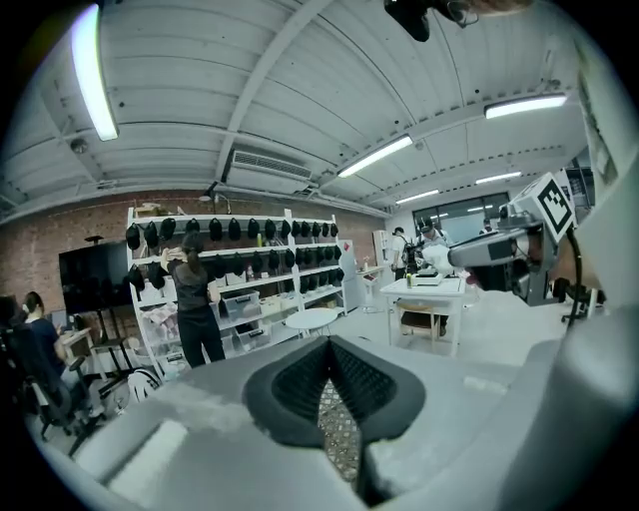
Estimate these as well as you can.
need distance point (x=403, y=173) to point (x=351, y=293)
I need it in m.
Just about 2.84 metres.
How far away does point (x=257, y=186) sit from the point where this was shot? I need it in m.
Close to 2.20 metres.
Can you tell how far point (x=248, y=337) is from the camera? I need it in m.
Roughly 1.53 metres.
